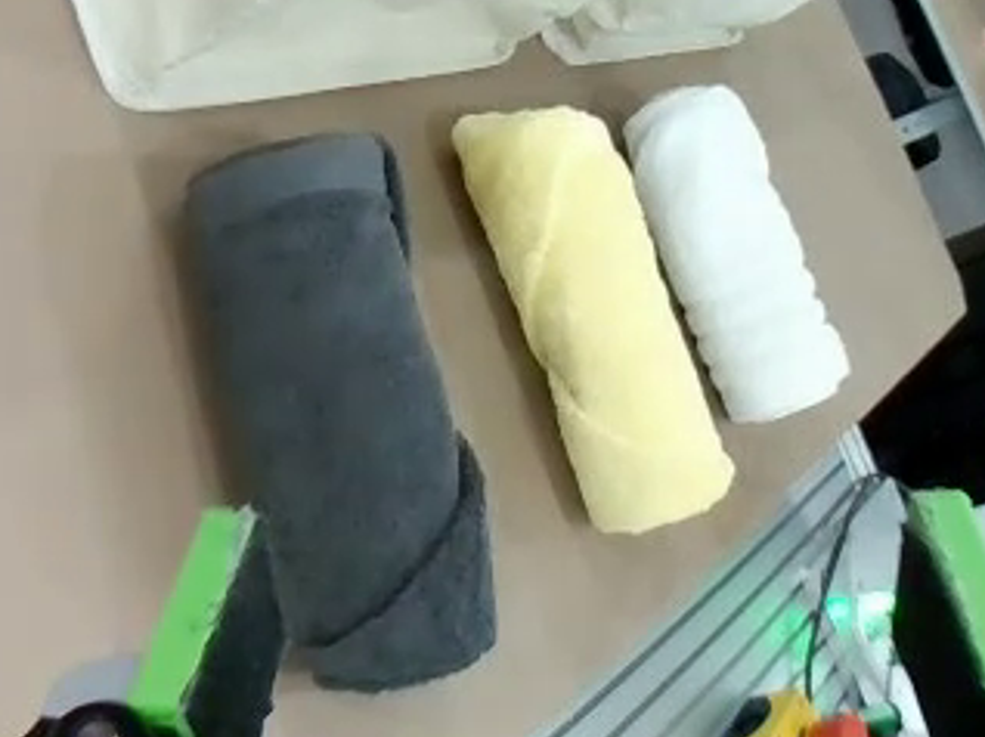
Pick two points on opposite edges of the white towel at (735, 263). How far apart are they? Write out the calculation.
True size ≈ 20.4 cm
Edge pixels: (669, 95), (793, 409)
Size in the image = √((793 - 669)² + (409 - 95)²) = 338 px
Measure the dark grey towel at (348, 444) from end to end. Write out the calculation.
True size ≈ 19.9 cm
Edge pixels: (268, 150), (413, 682)
Size in the image = √((413 - 268)² + (682 - 150)²) = 551 px
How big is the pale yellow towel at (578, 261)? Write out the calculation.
True size ≈ 21.2 cm
Edge pixels: (523, 112), (674, 518)
Size in the image = √((674 - 523)² + (518 - 112)²) = 433 px
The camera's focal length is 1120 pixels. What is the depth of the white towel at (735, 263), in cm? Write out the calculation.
Depth = focal length · true size / size in the image = 1120 · 20.4 / 338 = 67.6 cm
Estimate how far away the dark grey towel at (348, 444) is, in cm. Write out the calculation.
Depth = focal length · true size / size in the image = 1120 · 19.9 / 551 = 40.5 cm
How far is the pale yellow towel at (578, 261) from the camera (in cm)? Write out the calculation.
Depth = focal length · true size / size in the image = 1120 · 21.2 / 433 = 54.8 cm
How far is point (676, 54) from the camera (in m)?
0.82
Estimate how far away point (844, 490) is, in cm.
109.0
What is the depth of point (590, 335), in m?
0.54
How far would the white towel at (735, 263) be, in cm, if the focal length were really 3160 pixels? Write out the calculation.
Depth = focal length · true size / size in the image = 3160 · 20.4 / 338 = 190.7 cm
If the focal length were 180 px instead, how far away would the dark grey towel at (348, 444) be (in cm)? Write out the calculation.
Depth = focal length · true size / size in the image = 180 · 19.9 / 551 = 6.5 cm
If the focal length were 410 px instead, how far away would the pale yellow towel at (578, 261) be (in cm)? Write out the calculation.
Depth = focal length · true size / size in the image = 410 · 21.2 / 433 = 20.1 cm
